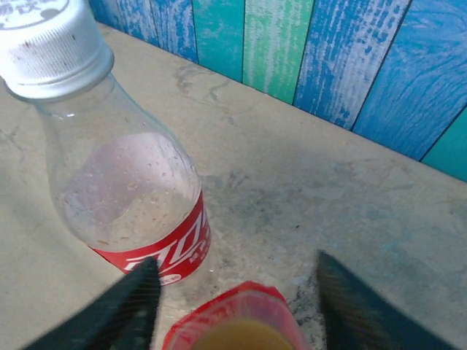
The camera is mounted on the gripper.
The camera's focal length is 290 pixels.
forward distance from the gripper tips along the approach axis to the cap at (x=55, y=54):
0.9 cm
forward distance from the gripper tips along the approach axis to the small bottle at (x=125, y=185):
3.2 cm
Camera frame vertical offset sign from the gripper axis for the small bottle at (x=125, y=185):
up
sideways offset of the small bottle at (x=125, y=185) from fingertips:
left 4.6 cm
the cap at (x=55, y=54) left/right of gripper:
left
the cap at (x=55, y=54) vertical offset from gripper line, gripper frame:
up 6.7 cm
